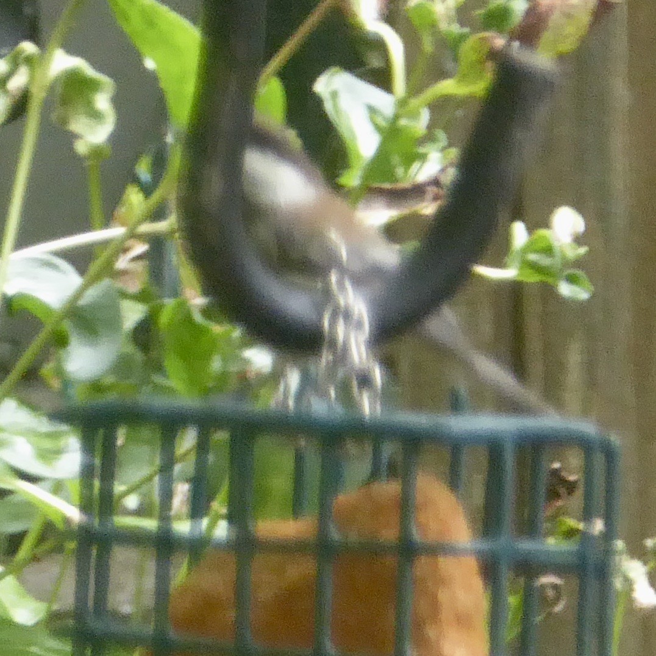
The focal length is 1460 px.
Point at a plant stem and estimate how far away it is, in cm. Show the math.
Pixel: (98, 238)
Opposite edges: (11, 255), (174, 225)
Span in pixels = sqrt((174 - 11)^2 + (255 - 225)^2) = 166 px
Physical span ≈ 4.6 cm
Distance from the camera = focal length * physical span / span in pixels = 1460 * 4.6 / 166 = 40.5 cm
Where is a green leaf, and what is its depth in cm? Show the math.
Pixel: (83, 322)
Opposite edges: (21, 258), (113, 363)
Span in pixels = sqrt((113 - 21)^2 + (363 - 258)^2) = 140 px
Physical span ≈ 3.8 cm
Distance from the camera = focal length * physical span / span in pixels = 1460 * 3.8 / 140 = 39.6 cm
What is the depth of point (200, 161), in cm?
29.7
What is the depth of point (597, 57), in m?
0.545
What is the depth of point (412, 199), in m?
0.433
